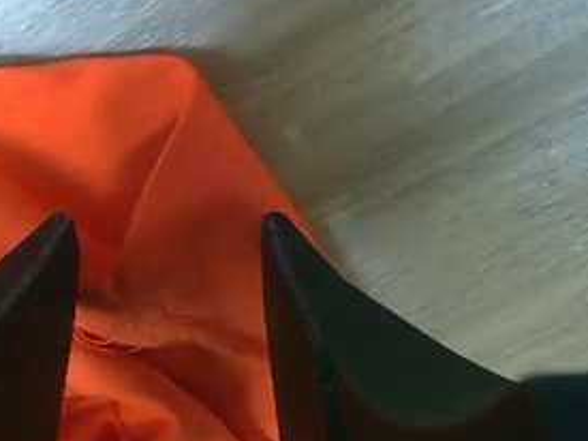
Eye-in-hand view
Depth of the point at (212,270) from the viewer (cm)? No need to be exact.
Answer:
16
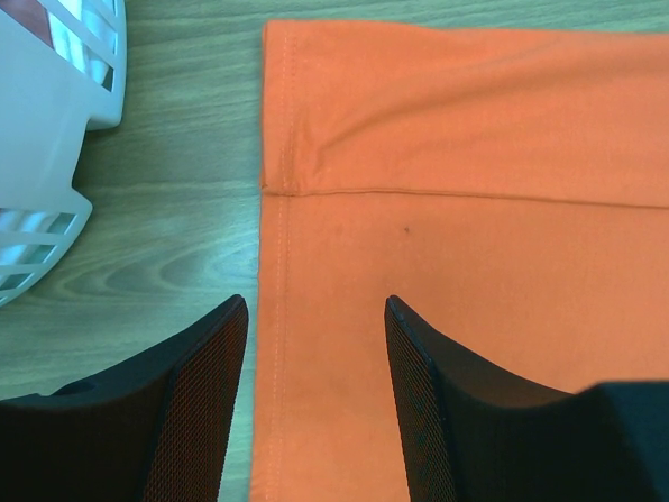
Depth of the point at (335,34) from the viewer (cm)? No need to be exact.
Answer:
26
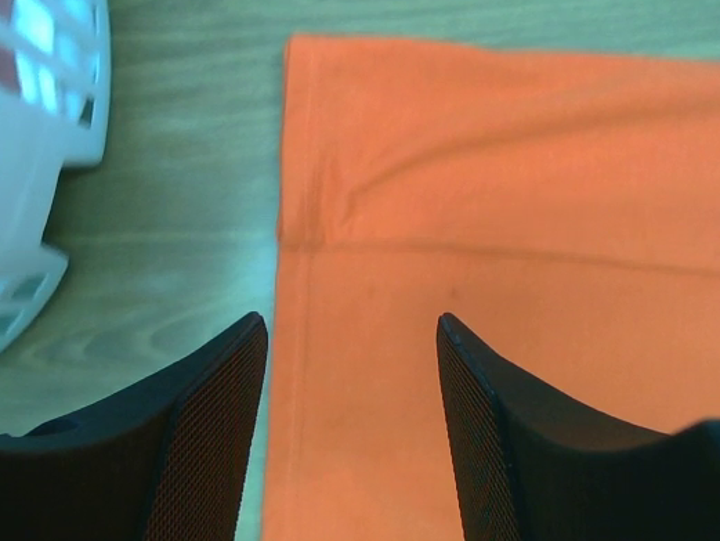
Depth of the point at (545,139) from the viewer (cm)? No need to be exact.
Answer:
26
